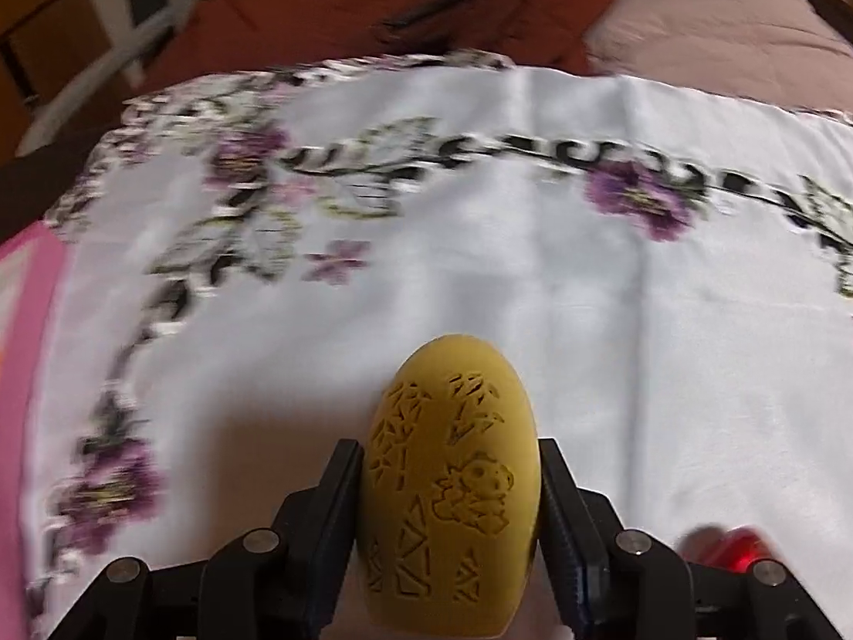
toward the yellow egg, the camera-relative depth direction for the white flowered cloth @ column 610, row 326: closer
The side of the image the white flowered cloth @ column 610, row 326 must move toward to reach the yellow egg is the left.
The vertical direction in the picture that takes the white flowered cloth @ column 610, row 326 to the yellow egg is down.
